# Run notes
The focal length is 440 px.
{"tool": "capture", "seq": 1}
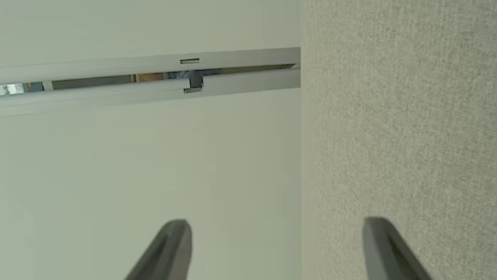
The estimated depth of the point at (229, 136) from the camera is 35.7 inches.
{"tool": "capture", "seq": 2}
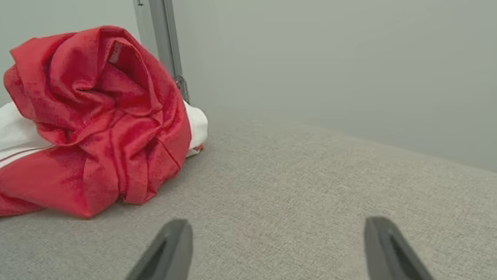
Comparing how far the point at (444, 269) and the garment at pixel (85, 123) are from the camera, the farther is the garment at pixel (85, 123).
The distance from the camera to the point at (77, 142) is 14.9 inches.
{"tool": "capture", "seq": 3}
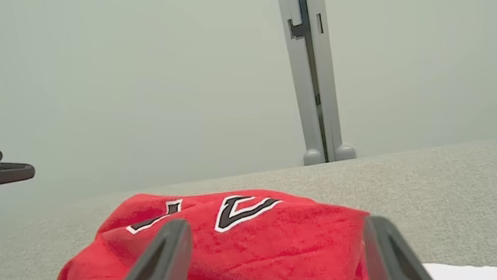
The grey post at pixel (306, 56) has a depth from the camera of 34.4 inches.
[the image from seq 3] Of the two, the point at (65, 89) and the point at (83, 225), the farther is the point at (65, 89).
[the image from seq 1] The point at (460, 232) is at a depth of 7.5 inches.
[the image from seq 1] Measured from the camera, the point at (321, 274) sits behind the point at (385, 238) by 12.7 inches.
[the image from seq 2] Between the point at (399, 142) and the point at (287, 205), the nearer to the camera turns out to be the point at (287, 205).
